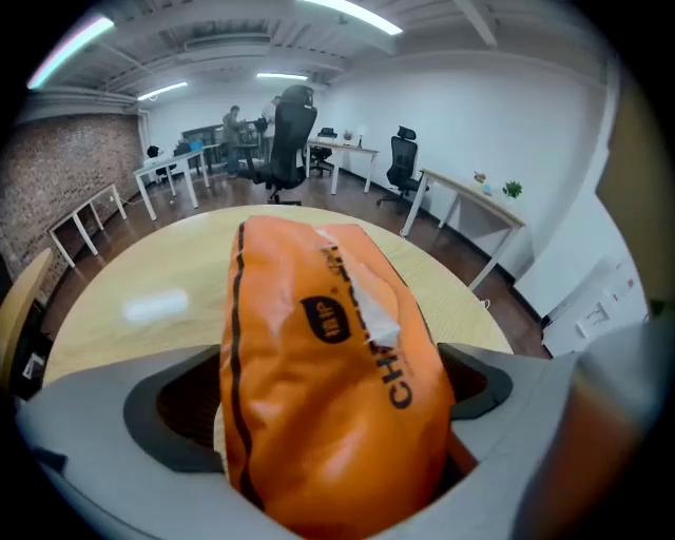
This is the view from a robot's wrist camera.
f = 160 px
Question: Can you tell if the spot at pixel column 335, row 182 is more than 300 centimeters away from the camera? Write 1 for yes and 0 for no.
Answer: 0

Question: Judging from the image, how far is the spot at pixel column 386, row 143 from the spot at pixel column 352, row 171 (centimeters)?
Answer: 129 centimeters.

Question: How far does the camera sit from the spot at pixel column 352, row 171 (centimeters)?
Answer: 362 centimeters.

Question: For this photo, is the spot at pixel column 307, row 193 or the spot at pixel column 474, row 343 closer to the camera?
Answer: The spot at pixel column 474, row 343.

